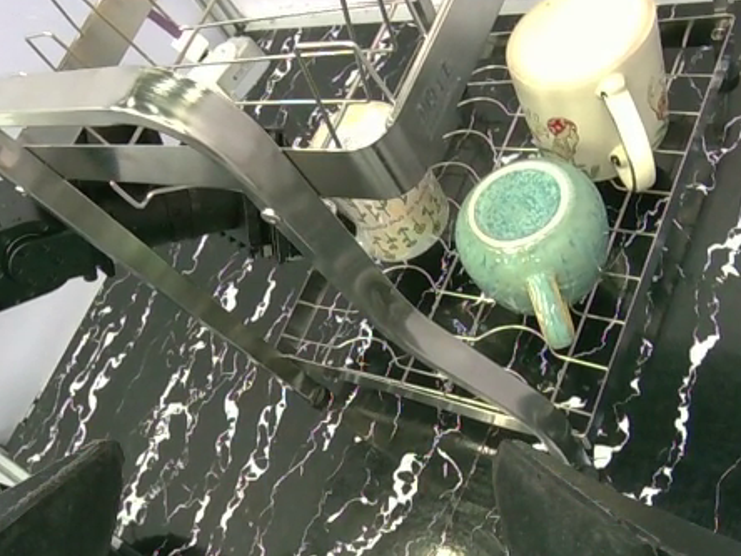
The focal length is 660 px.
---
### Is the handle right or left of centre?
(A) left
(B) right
B

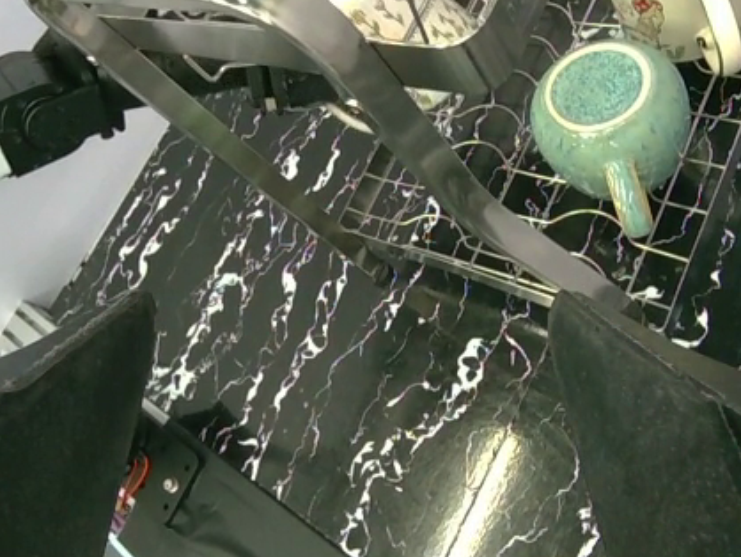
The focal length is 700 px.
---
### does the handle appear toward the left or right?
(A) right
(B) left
A

